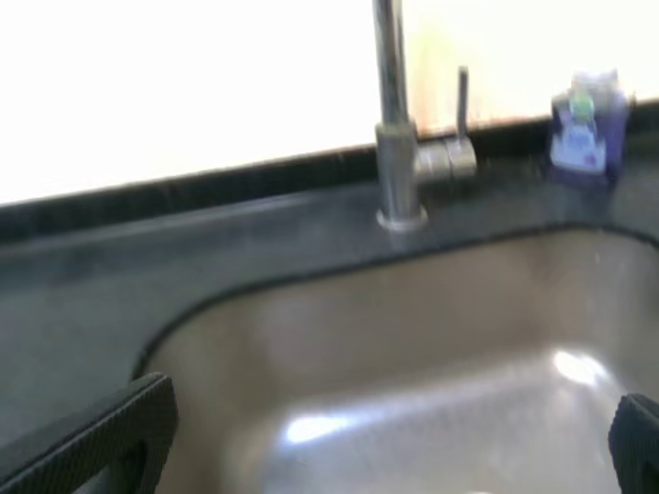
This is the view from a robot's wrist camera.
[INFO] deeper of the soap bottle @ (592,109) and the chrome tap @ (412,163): The soap bottle.
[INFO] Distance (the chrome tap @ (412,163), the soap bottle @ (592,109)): 21.7 cm.
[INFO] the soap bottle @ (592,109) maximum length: 11.6 cm.
